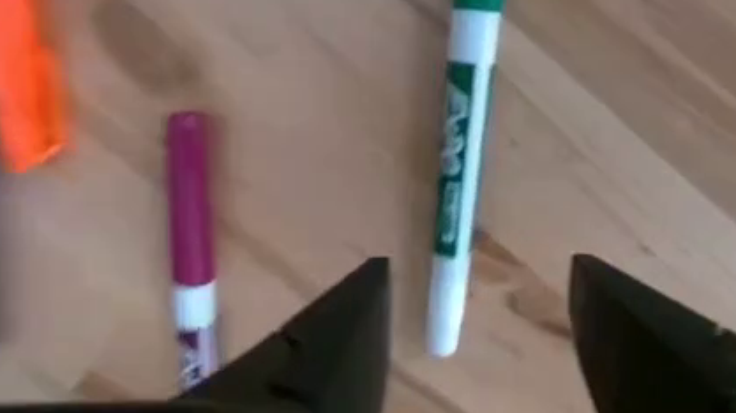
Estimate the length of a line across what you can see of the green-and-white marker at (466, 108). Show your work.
Real size ≈ 1.1 cm
Edges: (448, 107), (490, 111)
Apparent size = √((490 − 448)² + (111 − 107)²) = 42 px
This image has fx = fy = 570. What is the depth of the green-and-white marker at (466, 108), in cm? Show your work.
Depth = focal length × real size ÷ apparent size = 570 × 1.1 ÷ 42 = 14.9 cm
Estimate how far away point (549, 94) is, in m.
0.139
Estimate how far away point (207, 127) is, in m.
0.152
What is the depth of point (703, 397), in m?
0.062
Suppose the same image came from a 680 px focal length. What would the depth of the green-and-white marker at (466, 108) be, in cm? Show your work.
Depth = focal length × real size ÷ apparent size = 680 × 1.1 ÷ 42 = 17.8 cm
